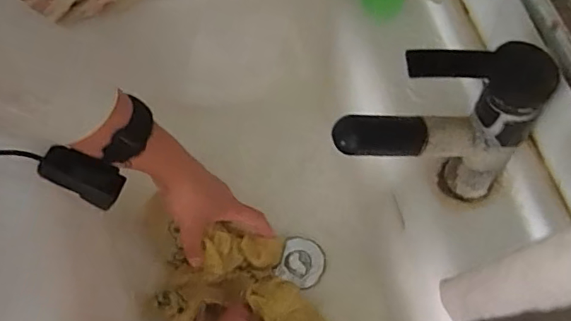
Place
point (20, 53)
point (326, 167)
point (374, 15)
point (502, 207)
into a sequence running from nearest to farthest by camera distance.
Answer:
1. point (20, 53)
2. point (502, 207)
3. point (374, 15)
4. point (326, 167)

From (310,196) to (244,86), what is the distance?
16.2cm

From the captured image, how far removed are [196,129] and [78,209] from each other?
19.5 centimetres

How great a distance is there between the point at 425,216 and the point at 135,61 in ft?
1.318

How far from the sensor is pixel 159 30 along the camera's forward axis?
2.075ft

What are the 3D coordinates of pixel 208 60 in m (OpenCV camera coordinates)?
(-0.095, -0.123, 0.635)

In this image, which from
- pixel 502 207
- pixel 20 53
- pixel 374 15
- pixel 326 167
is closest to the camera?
pixel 20 53

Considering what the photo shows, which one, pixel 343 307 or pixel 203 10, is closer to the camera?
pixel 343 307

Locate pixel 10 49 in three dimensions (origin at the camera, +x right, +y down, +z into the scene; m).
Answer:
(-0.181, -0.073, 0.348)

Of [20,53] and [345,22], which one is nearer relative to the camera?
[20,53]

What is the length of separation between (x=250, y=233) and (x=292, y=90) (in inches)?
7.30

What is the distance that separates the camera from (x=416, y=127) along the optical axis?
1.148ft

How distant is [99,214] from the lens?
19.96 inches

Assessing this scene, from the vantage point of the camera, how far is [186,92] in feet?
2.121

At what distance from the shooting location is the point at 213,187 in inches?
19.92

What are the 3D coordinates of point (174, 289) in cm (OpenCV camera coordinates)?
(-11.2, 13.1, 50.8)

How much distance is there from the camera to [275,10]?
59.4 centimetres

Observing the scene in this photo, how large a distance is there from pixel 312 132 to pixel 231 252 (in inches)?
7.01

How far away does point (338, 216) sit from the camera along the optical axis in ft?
1.860

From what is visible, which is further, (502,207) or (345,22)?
(345,22)

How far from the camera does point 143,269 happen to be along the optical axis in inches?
19.93

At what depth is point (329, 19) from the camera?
1.859 ft

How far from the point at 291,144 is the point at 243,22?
15.5cm
